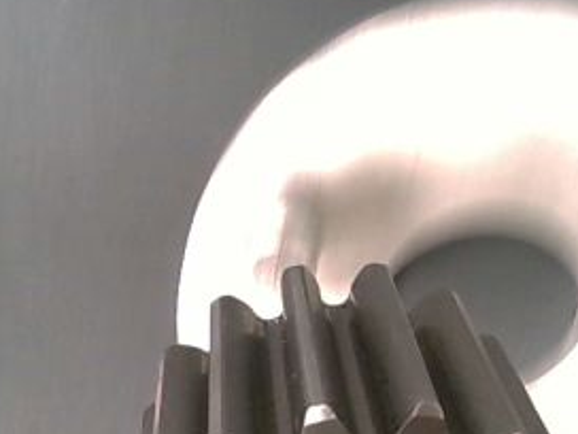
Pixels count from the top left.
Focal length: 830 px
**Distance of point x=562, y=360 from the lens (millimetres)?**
206mm

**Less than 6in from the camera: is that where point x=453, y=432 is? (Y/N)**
Y

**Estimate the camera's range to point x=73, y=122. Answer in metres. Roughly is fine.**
0.18m

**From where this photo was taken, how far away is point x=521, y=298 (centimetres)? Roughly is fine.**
20cm

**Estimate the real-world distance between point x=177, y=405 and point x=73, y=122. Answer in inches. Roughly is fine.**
4in

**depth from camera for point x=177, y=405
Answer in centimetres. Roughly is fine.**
9cm

